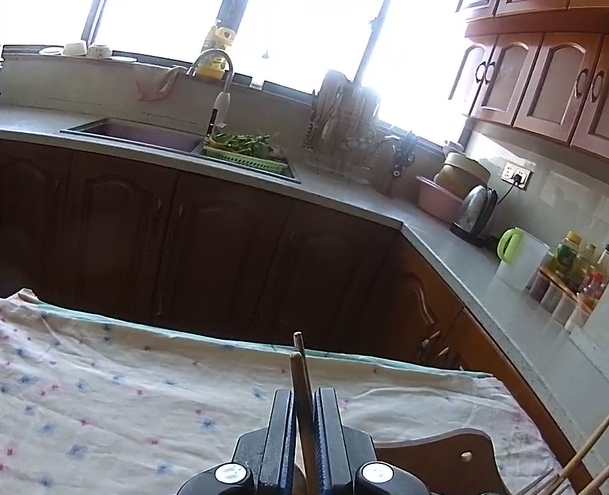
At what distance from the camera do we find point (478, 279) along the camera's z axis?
0.946m

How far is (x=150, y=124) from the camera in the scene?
1464 millimetres

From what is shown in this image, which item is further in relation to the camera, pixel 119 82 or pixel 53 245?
pixel 119 82

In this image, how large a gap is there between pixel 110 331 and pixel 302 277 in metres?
0.900

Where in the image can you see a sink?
[132,133]

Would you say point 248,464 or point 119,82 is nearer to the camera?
point 248,464

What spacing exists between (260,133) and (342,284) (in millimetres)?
725

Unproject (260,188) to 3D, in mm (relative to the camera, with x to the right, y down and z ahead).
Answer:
(-131, -177, 1133)

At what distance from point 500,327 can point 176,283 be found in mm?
976

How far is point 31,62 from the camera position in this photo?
1.288m

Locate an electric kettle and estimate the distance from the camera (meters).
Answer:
(477, 208), 1.318 meters

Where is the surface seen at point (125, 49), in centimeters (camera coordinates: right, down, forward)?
(-84.0, -98.4, 152.8)

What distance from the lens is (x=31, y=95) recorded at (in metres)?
1.334

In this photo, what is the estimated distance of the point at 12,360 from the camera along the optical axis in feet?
0.983

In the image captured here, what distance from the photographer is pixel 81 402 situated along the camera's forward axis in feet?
0.973

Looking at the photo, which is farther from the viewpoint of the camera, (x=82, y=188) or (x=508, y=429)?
(x=82, y=188)

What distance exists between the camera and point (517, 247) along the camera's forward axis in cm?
98.6

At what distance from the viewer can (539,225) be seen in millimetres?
1290

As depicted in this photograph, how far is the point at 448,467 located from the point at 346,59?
6.037 feet

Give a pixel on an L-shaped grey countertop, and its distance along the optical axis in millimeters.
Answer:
[449, 260], 995 millimeters
